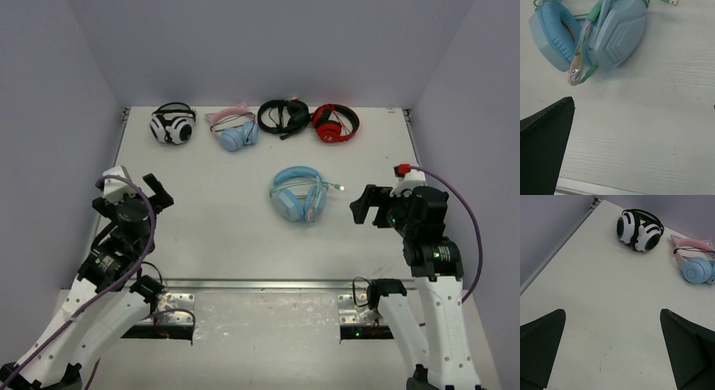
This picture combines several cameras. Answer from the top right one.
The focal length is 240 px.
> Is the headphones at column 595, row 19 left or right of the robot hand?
left
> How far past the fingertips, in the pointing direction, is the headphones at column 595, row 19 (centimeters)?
16.4cm
